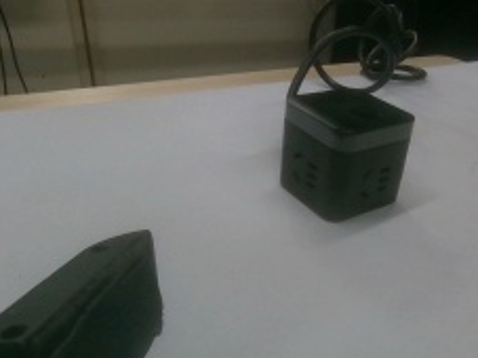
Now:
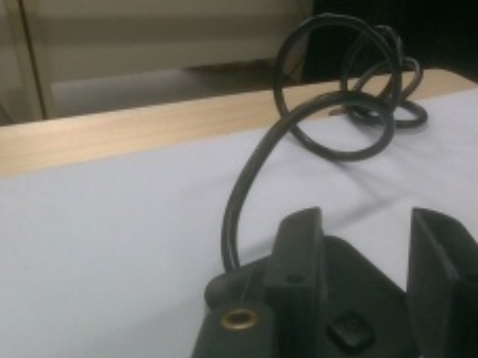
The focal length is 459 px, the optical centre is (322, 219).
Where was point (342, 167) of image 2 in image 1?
hidden
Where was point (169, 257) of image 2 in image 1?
[250, 133]
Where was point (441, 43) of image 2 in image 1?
[448, 48]
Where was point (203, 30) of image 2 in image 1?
[237, 55]
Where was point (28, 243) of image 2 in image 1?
[163, 125]
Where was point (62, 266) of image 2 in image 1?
[186, 134]
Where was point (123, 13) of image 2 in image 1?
[169, 42]
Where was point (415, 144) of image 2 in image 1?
[416, 90]
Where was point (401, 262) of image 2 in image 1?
hidden
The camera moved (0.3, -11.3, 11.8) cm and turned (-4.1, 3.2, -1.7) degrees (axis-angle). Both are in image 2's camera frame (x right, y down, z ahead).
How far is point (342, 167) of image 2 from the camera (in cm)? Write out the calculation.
Match in image 1: hidden, so can't triangulate
Depth by eye ≈ 32.7 cm
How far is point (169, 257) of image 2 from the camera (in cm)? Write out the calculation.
Match in image 1: (250, 133)
Lens distortion: small
With the camera's turn undone = (250, 133) rotated by (4.1, -3.2, 1.7) degrees = (225, 95)
Shift in y = 95 - 257 = -162 px
Pixels from centre = 95 - 219 = -124 px
Depth = (focal length × move down - pixels from centre × move ahead) / shift = (459 × (-11.3) - (-124) × 11.8) / (-162) = (-5186.7 - (-1463.2)) / (-162) = -3723.5 / (-162) = 23.0 cm
